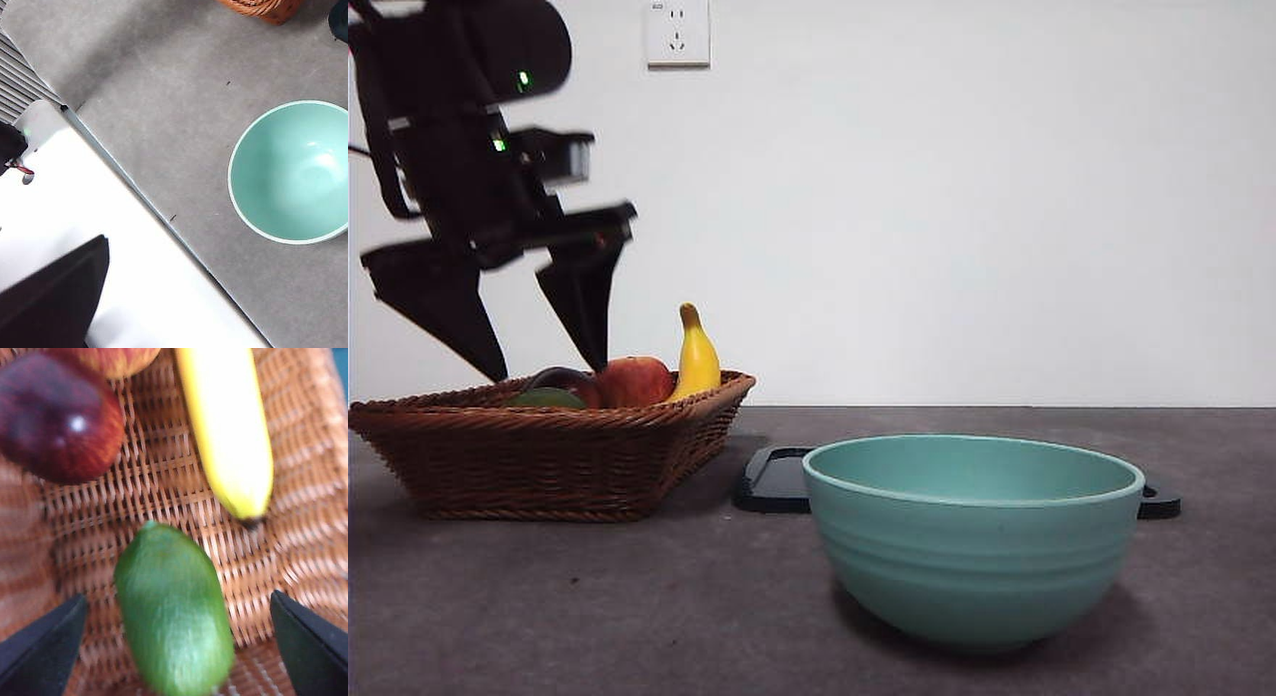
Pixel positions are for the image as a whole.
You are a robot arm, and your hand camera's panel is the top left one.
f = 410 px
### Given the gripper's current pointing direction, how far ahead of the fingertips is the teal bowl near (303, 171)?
233mm.

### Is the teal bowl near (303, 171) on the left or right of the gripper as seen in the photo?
Right.

